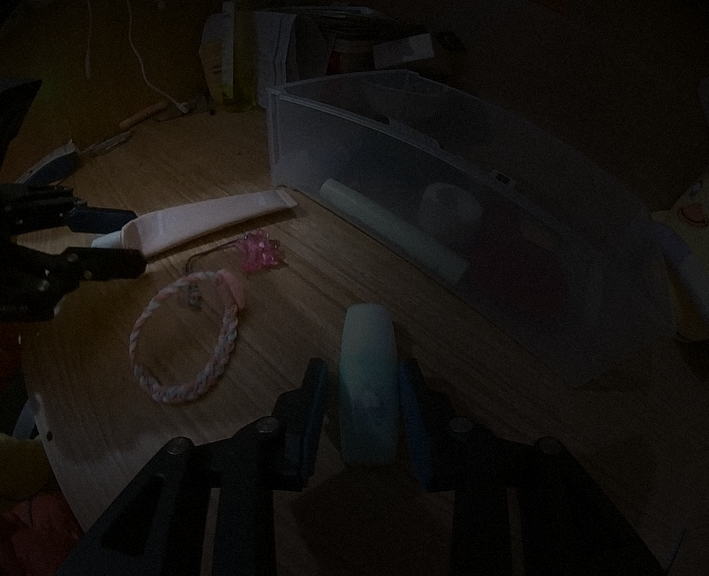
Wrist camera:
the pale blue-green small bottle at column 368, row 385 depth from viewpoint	10.8 cm.
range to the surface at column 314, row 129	15.6 cm.
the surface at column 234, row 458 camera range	6.2 cm.
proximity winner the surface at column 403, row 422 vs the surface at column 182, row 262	The surface at column 403, row 422.
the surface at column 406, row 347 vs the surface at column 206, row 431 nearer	The surface at column 206, row 431.
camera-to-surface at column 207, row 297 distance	14.8 cm.
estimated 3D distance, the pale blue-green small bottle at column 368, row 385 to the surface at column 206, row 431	7.3 cm.
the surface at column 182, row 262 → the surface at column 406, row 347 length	14.0 cm.
